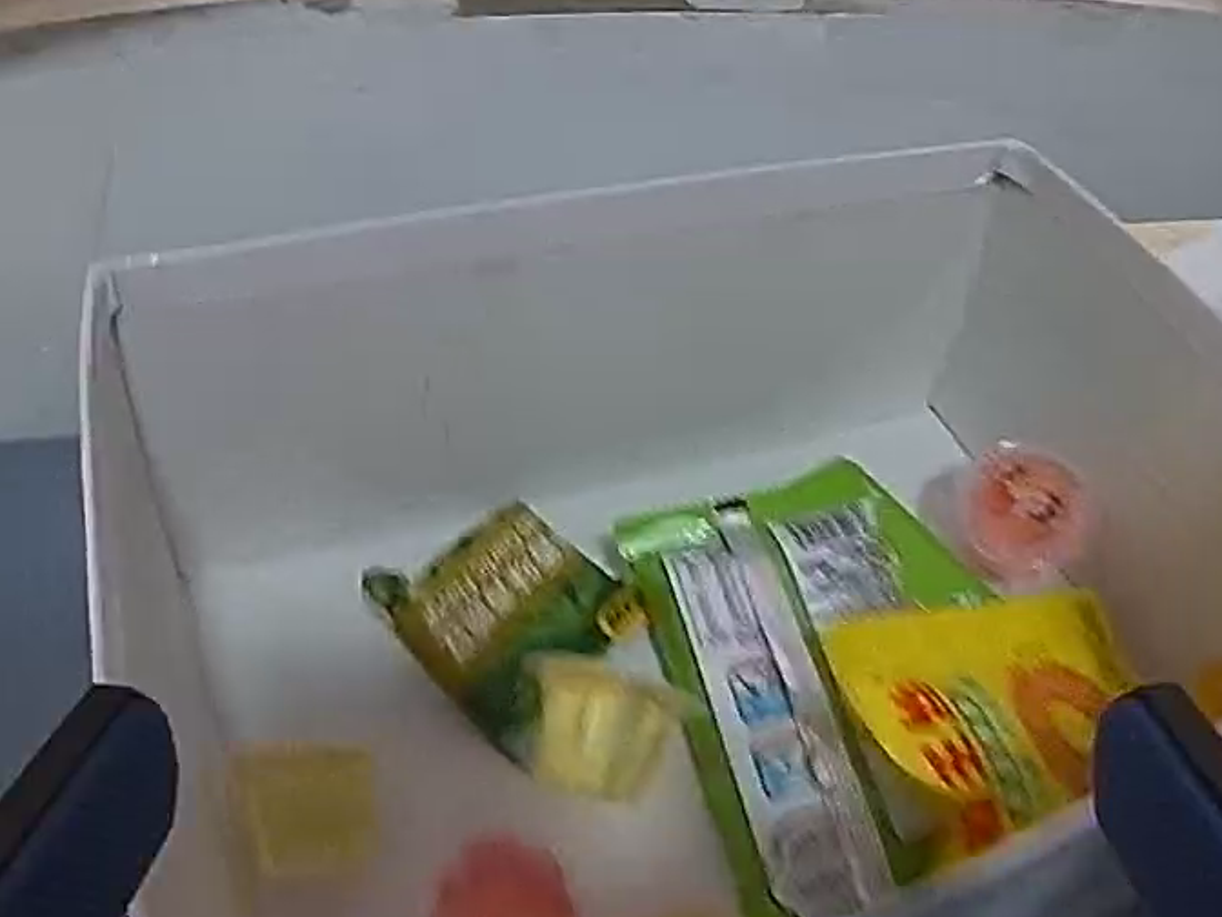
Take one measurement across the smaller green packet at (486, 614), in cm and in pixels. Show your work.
Actual size ≈ 5.6 cm
Edge pixels: (435, 683), (552, 527)
Apparent size = √((552 - 435)² + (683 - 527)²) = 195 px
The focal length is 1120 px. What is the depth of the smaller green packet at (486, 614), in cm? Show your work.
Depth = focal length · actual size / apparent size = 1120 · 5.6 / 195 = 32.2 cm
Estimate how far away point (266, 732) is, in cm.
29.0
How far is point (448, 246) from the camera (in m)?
0.290
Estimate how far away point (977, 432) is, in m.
0.398
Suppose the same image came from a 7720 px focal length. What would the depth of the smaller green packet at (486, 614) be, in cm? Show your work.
Depth = focal length · actual size / apparent size = 7720 · 5.6 / 195 = 221.7 cm
